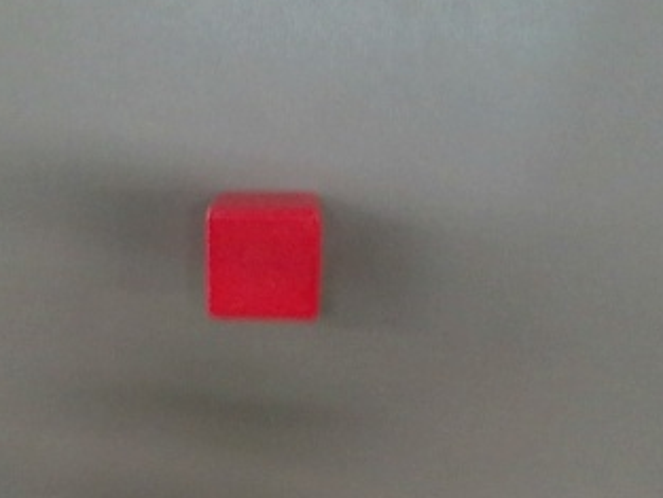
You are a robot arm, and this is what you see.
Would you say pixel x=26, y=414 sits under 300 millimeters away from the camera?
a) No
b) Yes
a) No
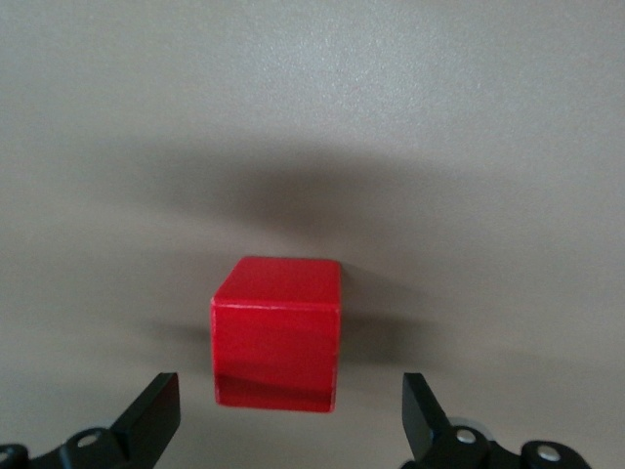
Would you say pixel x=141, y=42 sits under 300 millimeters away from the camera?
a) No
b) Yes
b) Yes
